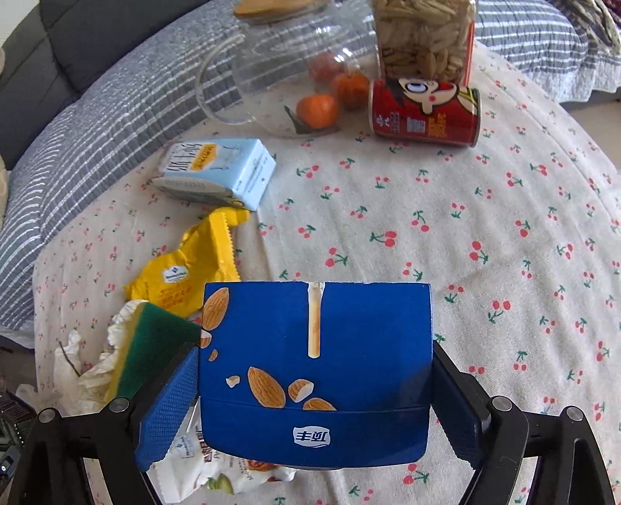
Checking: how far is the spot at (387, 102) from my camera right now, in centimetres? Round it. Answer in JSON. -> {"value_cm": 18}
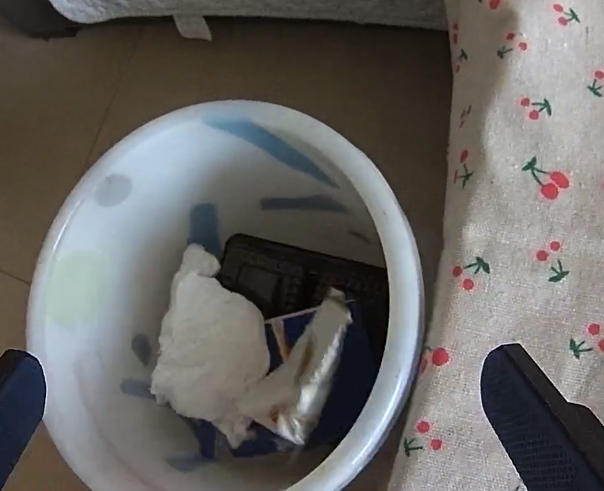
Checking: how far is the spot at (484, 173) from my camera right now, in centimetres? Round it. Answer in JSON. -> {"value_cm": 17}
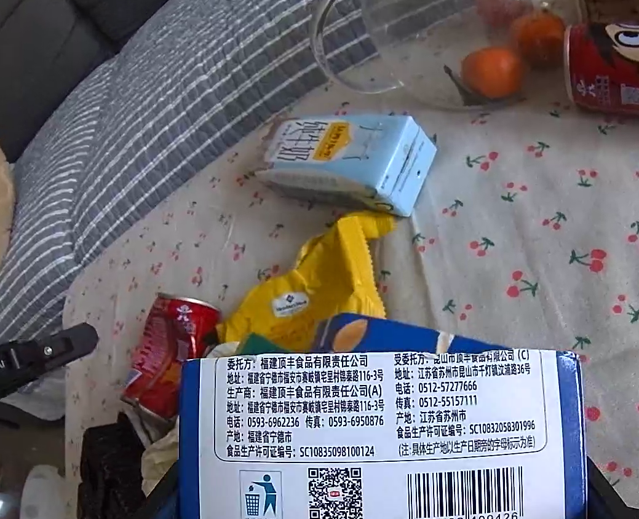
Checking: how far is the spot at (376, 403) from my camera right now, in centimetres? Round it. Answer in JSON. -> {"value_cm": 9}
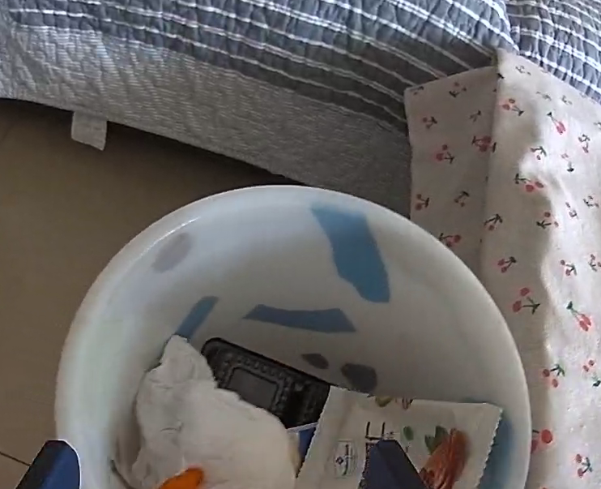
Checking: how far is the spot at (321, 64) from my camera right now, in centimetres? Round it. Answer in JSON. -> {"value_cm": 40}
